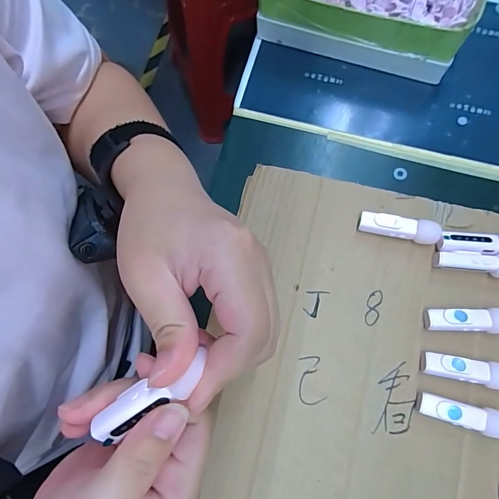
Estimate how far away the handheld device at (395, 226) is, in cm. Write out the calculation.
Endpoints: (358, 221), (442, 235)
Real size: about 7.1 cm
Size in pixels = sqrt((442 - 358)^2 + (235 - 221)^2) = 85 px
Focal length: about 350 px
Depth = focal length * real size / size in pixels = 350 * 7.1 / 85 = 29.2 cm
